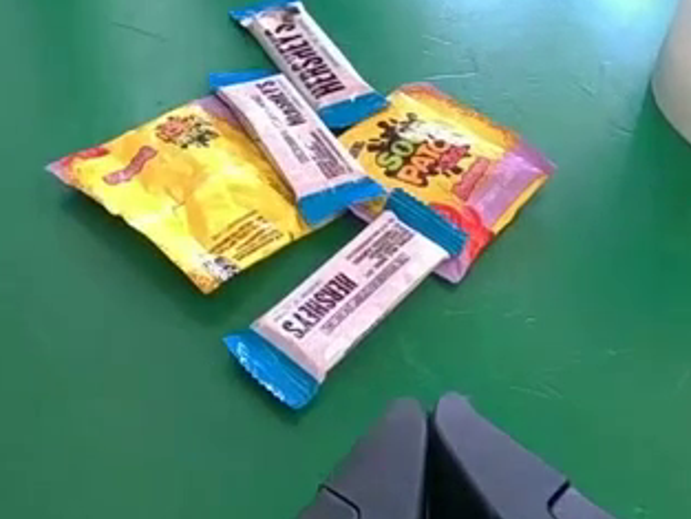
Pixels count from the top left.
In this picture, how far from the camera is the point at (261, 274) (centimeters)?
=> About 24.9cm from the camera.
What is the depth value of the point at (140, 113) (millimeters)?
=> Roughly 293mm from the viewpoint.
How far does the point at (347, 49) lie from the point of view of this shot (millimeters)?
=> It's roughly 335mm from the lens.
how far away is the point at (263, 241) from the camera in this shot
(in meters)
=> Maybe 0.248m.
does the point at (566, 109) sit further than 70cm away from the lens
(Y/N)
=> N
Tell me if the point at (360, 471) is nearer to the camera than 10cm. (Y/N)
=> Y
